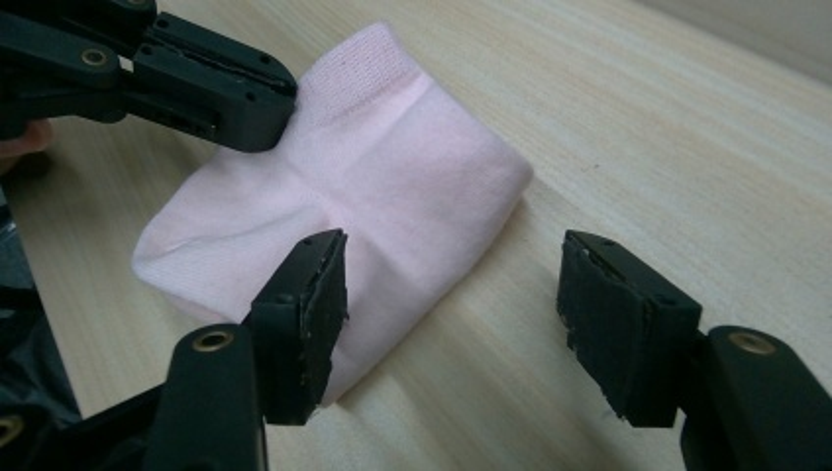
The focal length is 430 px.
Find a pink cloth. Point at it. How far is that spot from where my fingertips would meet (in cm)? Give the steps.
Where the fingertips would meet: pixel (449, 260), depth ≈ 11.2 cm
Pink cloth: pixel (385, 167), depth ≈ 10.1 cm
Forward = object depth - fingertip depth = 10.1 - 11.2 = -1.1 cm
Right of the fingertips ≈ -1.6 cm
Down from the fingertips ≈ -2.2 cm
Straight-line distance = sqrt(forward^2 + right^2 + down^2) = sqrt((-1.1)^2 + (-1.6)^2 + (-2.2)^2) = 2.9 cm
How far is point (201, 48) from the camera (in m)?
0.117
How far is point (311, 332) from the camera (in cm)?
6.7
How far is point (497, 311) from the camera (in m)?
0.114
